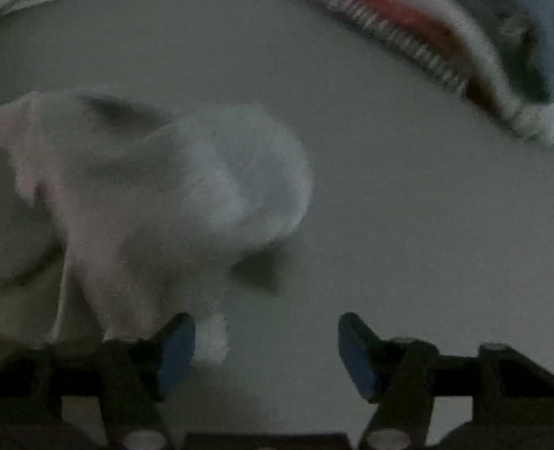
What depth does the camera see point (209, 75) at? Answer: 0.383 metres
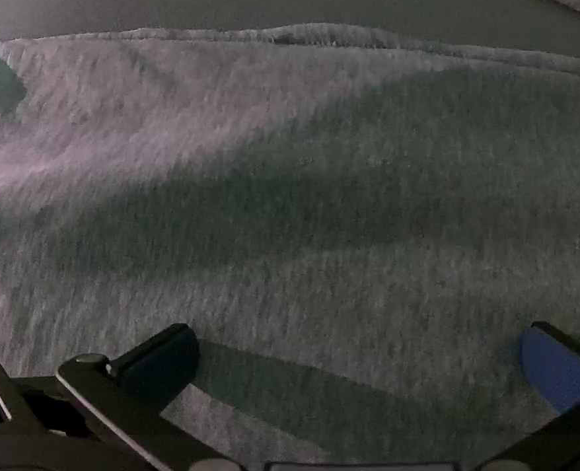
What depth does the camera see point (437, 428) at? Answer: 0.132 metres
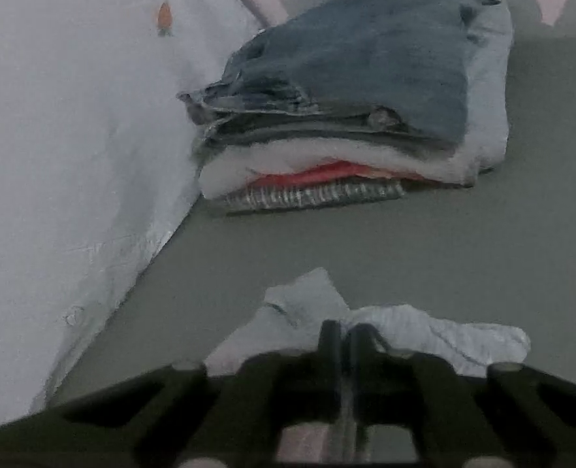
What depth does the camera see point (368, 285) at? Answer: 0.374 metres
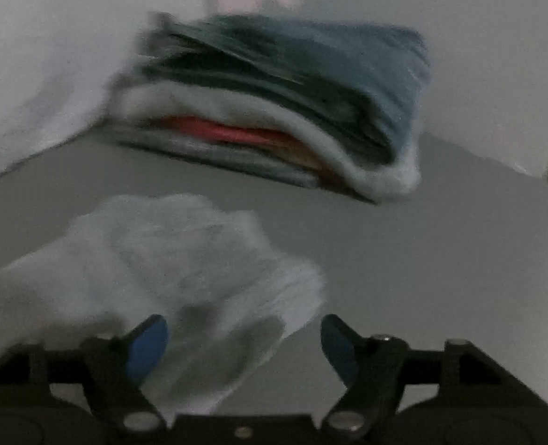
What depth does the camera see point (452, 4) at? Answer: 0.365 metres
